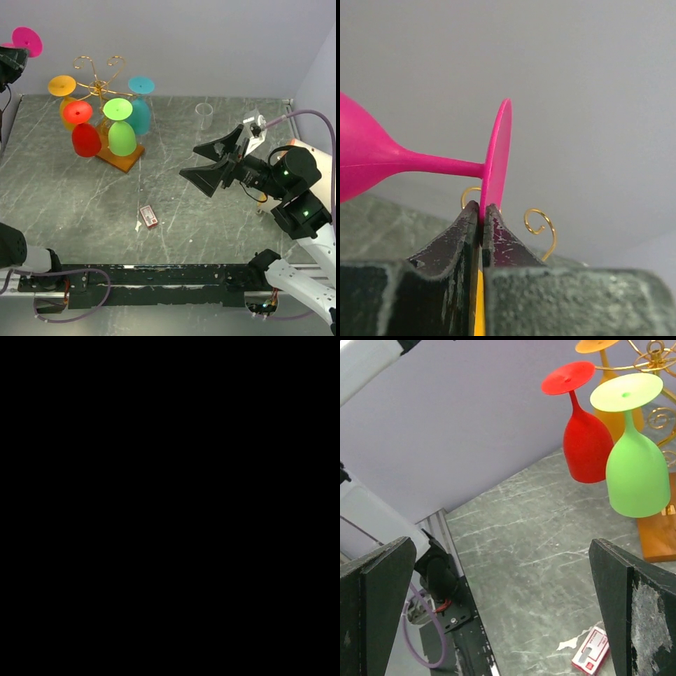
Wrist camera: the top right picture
Q: camera to the spot at pixel column 455, row 259 distance pls
A: 7.7 cm
Q: Which lies at the greater depth: the spot at pixel column 523, row 181 or the spot at pixel column 526, row 289?
A: The spot at pixel column 523, row 181
Q: Determine whether the spot at pixel column 656, row 18 is positioned farther from the camera than the spot at pixel column 473, row 227.
A: Yes
Q: Estimate how far from the lens the spot at pixel column 484, row 133 is.
A: 54.3 cm
Q: Please tell me the depth of the spot at pixel column 469, row 98 as seen from the camera.
A: 47.9 cm
